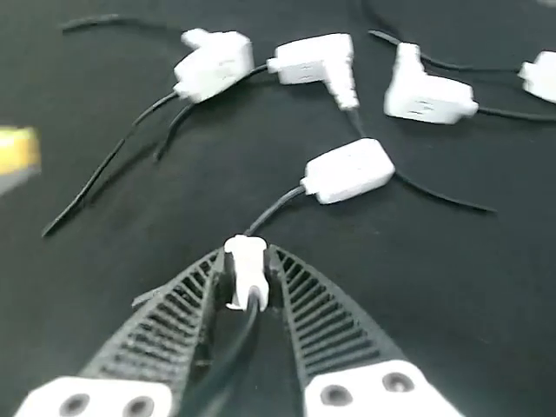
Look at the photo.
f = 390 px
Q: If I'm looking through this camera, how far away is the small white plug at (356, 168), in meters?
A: Close to 0.259 m.
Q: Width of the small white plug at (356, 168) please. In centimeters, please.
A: It measures about 3.4 cm.
